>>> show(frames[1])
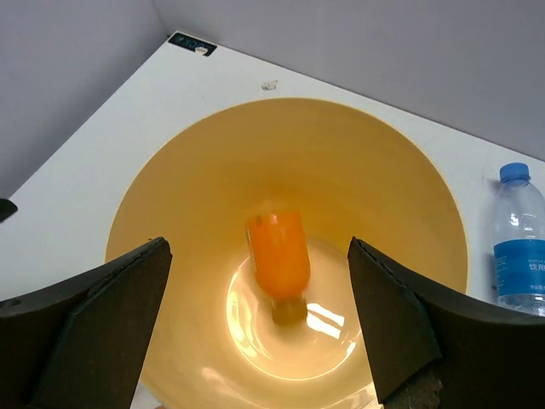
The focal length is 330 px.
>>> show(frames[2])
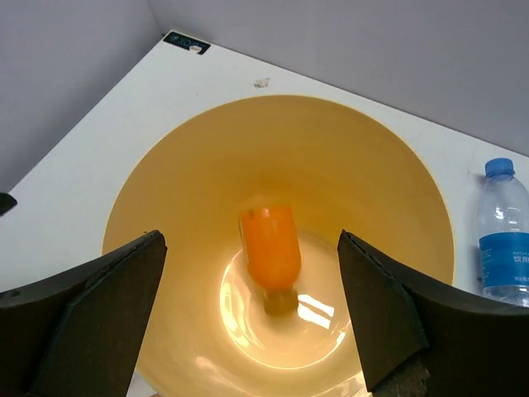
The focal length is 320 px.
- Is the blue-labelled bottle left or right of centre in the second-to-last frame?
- Right.
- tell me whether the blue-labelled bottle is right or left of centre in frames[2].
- Right.
